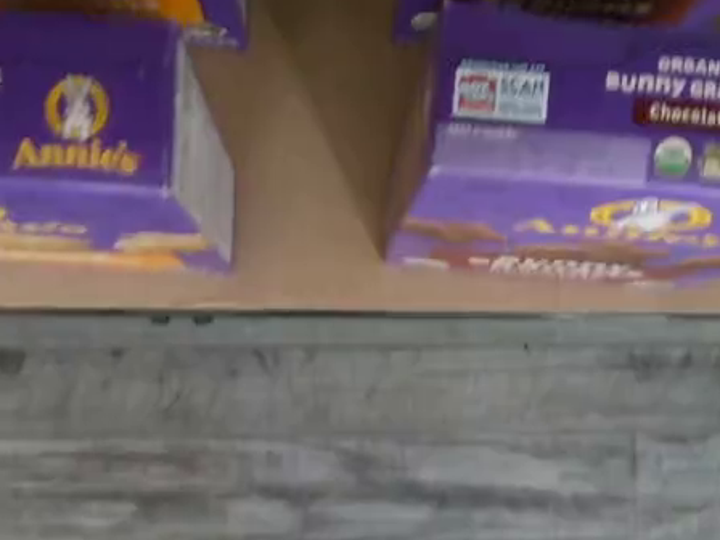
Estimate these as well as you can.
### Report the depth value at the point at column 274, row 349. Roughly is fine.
51 cm

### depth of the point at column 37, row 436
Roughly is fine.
50 cm

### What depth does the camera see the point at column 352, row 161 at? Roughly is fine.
46 cm

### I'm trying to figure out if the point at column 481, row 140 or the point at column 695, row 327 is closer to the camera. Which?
The point at column 481, row 140

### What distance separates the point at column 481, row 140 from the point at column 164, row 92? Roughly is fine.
8 cm

